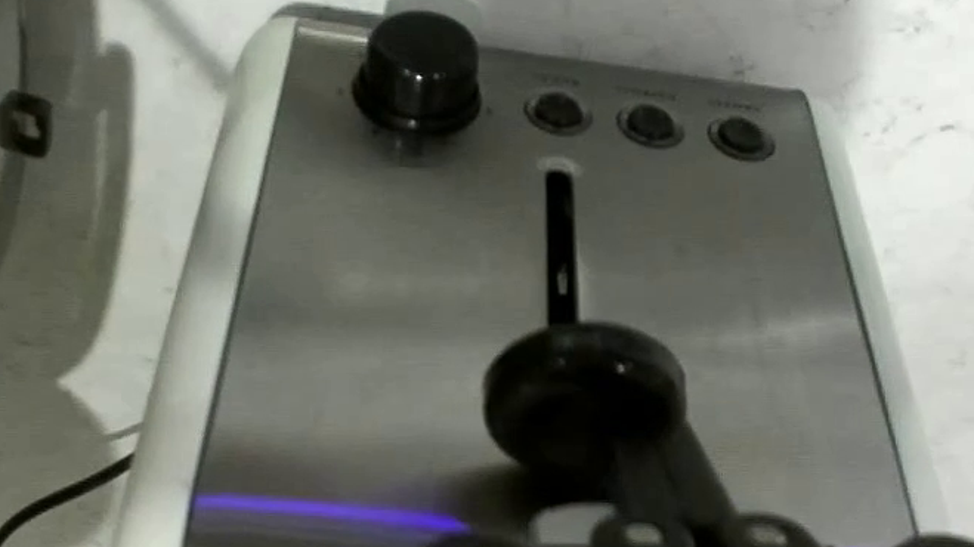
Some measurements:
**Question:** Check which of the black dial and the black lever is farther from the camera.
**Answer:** the black dial

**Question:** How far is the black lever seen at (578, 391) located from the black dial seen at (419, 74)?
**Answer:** 10.1 centimetres

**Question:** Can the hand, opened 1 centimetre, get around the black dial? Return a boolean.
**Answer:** false

